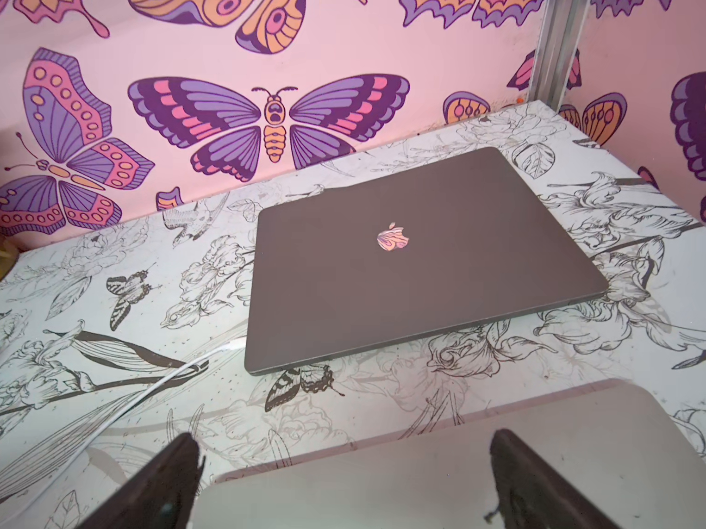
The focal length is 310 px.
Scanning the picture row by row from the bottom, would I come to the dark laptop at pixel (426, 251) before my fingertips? No.
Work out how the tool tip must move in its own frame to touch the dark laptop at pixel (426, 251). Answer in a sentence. In the end effector's frame, the offset from the fingertips to the dark laptop at pixel (426, 251) is 3.1 inches right, 1.2 inches down and 8.6 inches forward.
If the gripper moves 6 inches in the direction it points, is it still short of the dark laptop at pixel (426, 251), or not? Yes.
